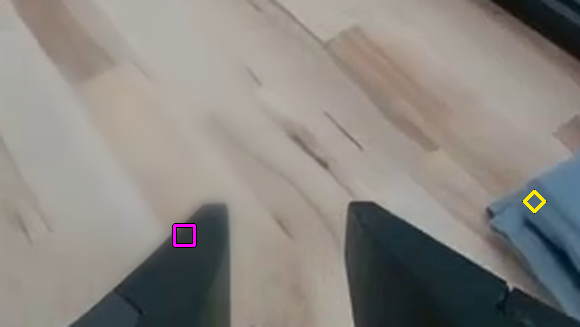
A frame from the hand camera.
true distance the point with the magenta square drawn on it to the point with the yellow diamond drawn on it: 23 cm
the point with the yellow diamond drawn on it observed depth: 29 cm
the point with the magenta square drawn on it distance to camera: 9 cm
